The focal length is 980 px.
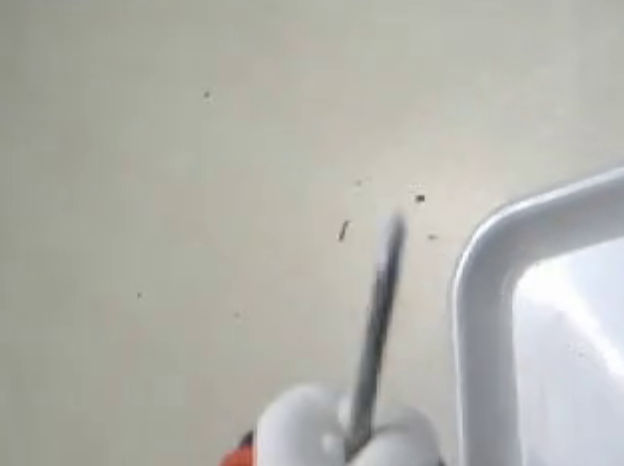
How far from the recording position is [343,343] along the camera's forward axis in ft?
1.222

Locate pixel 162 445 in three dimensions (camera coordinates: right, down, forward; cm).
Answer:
(-7.0, 9.9, 46.0)

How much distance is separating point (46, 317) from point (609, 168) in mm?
397

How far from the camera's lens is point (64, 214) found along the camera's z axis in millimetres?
601

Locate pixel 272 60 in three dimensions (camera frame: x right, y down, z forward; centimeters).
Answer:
(-1.8, -8.0, 45.4)

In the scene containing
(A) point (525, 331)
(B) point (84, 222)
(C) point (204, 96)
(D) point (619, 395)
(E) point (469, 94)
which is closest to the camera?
(D) point (619, 395)

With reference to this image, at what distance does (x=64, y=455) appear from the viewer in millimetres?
533

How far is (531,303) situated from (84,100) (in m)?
0.386

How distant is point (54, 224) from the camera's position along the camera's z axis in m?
0.608

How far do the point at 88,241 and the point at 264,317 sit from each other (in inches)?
7.27

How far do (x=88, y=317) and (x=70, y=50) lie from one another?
0.646ft

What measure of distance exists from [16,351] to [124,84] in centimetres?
18.1

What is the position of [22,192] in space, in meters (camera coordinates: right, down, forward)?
(-0.192, -0.027, 0.660)

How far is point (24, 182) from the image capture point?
0.661 meters

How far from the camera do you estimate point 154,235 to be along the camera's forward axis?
50.6 centimetres

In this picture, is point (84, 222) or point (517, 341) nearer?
point (517, 341)

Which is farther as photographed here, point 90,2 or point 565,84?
point 90,2

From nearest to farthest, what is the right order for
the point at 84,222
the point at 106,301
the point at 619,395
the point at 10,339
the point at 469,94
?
1. the point at 619,395
2. the point at 469,94
3. the point at 106,301
4. the point at 84,222
5. the point at 10,339

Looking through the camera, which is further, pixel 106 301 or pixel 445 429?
pixel 106 301

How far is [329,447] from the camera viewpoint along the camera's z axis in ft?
0.325

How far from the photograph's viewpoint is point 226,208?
0.459 meters

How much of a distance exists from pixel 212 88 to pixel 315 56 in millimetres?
83

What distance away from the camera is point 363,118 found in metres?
0.392
